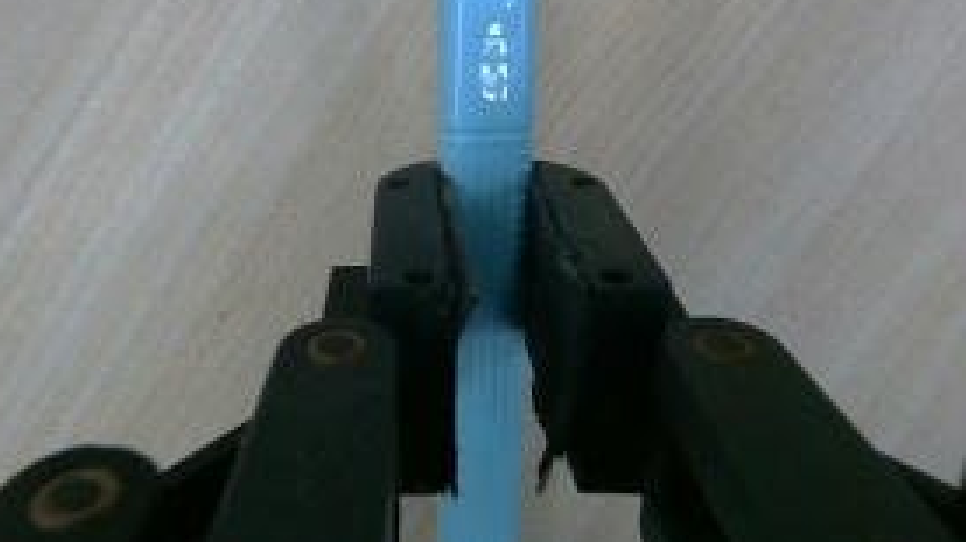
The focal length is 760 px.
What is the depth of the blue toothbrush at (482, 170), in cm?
9.6
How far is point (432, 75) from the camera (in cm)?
12.8
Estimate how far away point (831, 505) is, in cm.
5.1
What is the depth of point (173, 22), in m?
0.127
